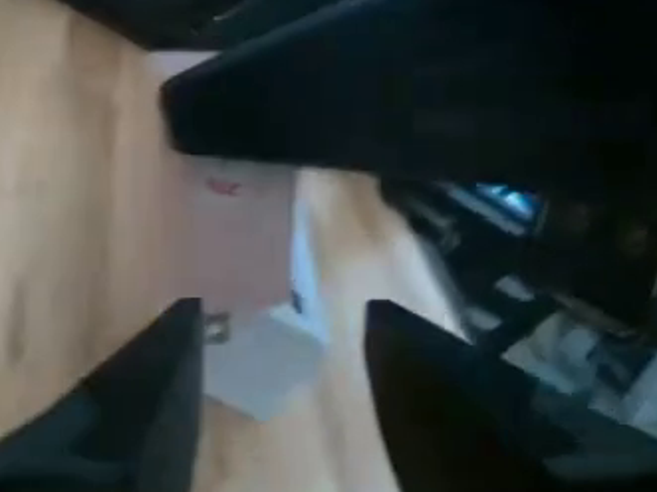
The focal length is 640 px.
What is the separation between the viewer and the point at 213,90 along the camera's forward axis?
0.110 metres

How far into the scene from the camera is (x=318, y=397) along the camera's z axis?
0.895ft

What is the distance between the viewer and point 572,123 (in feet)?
0.396

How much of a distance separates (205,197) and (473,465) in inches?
2.65

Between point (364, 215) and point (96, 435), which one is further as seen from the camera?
point (364, 215)

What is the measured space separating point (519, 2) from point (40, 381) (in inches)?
6.30

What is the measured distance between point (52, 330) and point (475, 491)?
16.5cm

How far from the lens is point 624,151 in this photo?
12.3 cm

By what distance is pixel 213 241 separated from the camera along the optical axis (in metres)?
0.120

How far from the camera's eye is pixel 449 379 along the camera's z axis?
3.05 inches

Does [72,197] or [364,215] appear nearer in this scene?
[72,197]

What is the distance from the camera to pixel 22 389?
17.7 cm

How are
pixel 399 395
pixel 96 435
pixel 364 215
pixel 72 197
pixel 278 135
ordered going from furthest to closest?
pixel 364 215
pixel 72 197
pixel 278 135
pixel 399 395
pixel 96 435

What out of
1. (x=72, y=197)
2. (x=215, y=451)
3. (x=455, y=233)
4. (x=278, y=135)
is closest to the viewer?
(x=278, y=135)

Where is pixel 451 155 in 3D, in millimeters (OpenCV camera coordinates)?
(22, -16, 120)

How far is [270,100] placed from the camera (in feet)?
0.370

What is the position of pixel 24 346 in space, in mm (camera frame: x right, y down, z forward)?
(-94, 31, 188)

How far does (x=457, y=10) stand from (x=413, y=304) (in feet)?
1.011

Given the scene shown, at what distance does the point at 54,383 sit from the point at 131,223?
0.101 meters

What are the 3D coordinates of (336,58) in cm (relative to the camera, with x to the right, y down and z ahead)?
(0.1, -3.3, 11.2)

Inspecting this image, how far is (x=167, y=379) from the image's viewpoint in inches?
2.86

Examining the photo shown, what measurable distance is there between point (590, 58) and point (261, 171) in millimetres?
61

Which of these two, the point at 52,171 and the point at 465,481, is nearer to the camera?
the point at 465,481
